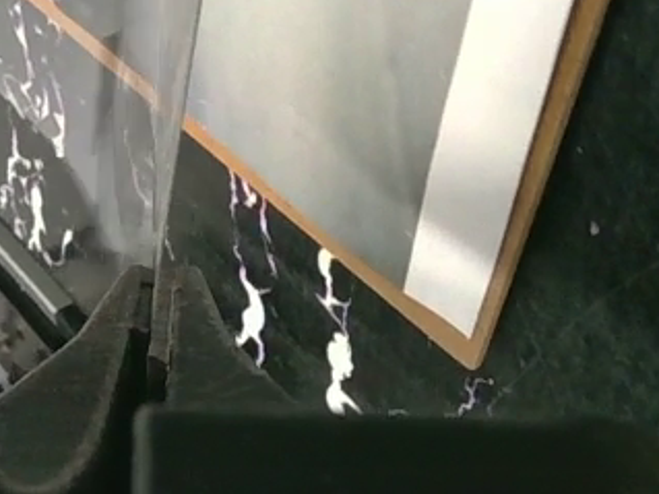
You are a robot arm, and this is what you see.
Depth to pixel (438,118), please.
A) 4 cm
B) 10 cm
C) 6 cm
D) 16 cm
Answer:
D
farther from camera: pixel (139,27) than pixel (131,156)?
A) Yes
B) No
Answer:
B
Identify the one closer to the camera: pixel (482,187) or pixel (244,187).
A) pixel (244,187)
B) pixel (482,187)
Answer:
B
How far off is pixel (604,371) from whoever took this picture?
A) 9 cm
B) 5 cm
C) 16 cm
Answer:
C
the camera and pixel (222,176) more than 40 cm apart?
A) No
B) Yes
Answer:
A
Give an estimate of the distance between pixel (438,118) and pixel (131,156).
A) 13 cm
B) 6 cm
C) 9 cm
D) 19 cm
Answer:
A
